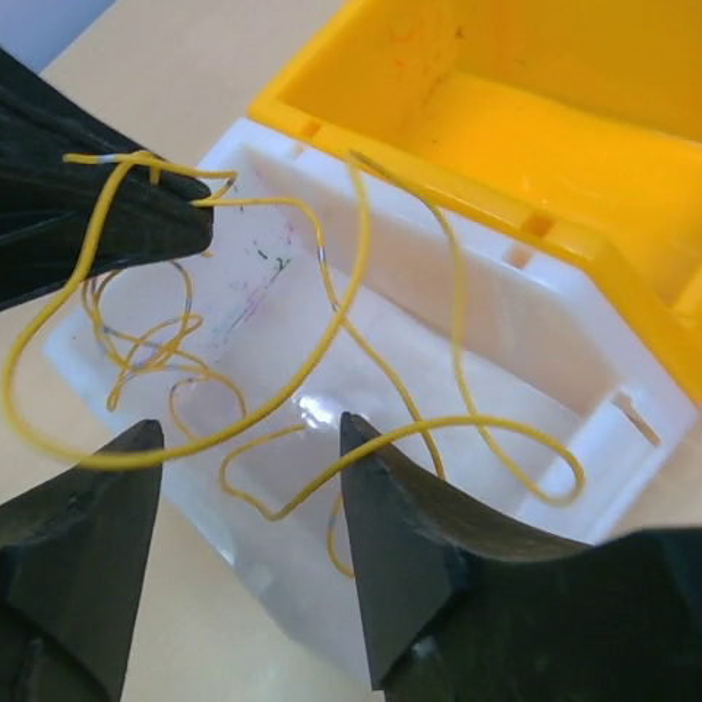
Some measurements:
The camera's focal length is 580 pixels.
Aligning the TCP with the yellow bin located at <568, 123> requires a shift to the right.
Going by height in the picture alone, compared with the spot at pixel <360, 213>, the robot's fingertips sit lower.
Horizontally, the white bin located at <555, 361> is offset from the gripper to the right.
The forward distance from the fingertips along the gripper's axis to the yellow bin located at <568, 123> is 16 cm.
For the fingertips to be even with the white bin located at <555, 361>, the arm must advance 3 cm.
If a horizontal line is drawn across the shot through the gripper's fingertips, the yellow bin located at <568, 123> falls above it.
